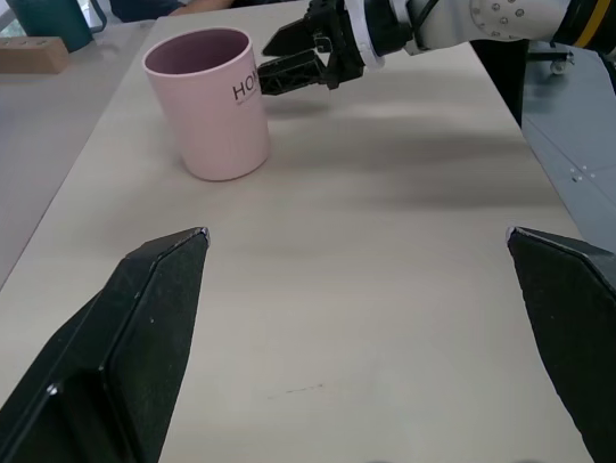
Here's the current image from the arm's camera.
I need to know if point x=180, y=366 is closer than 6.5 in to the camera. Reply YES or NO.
YES
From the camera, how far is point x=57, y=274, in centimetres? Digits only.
32.8
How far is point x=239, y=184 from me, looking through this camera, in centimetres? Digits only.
36.9
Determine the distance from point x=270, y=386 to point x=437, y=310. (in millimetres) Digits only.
106
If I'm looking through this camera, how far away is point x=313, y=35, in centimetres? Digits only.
35.7
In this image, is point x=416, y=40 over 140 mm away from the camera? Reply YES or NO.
YES
